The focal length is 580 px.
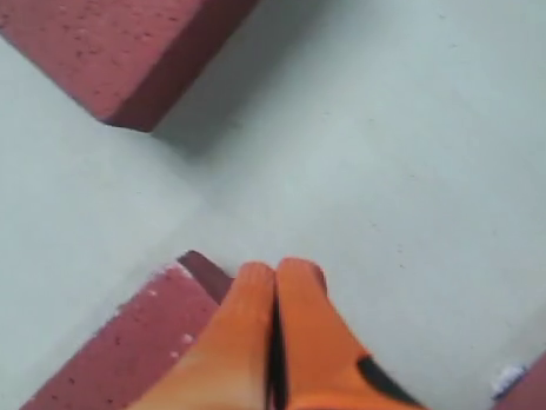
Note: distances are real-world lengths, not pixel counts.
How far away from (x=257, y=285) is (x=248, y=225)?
0.151 metres

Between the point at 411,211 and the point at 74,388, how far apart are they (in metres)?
0.144

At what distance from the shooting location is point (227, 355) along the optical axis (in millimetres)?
83

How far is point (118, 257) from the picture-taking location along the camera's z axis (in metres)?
0.264

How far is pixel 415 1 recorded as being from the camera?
0.778 feet

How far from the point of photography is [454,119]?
0.781 ft

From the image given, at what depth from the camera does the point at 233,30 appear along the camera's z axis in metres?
0.247

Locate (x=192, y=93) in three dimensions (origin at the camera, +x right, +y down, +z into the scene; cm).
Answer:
(-3.6, -4.9, 25.4)

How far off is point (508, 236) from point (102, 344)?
0.162 meters

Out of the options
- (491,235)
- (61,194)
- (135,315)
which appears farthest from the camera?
(61,194)

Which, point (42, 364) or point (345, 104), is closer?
point (345, 104)

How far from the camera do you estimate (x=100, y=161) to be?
263 millimetres

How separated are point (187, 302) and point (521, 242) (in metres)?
0.135

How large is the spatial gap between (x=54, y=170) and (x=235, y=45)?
101mm

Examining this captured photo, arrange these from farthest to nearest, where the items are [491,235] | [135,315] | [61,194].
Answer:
[61,194]
[491,235]
[135,315]

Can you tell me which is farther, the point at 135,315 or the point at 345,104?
the point at 345,104

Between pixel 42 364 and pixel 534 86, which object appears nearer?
pixel 534 86

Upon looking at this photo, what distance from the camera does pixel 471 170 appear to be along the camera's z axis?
238 millimetres

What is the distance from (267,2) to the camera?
0.809 ft

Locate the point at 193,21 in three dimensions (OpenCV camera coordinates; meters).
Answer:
(-0.029, -0.066, 0.206)

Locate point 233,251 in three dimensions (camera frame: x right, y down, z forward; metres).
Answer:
(-0.017, 0.020, 0.256)

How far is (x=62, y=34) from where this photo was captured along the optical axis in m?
0.210

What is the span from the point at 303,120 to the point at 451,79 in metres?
0.064
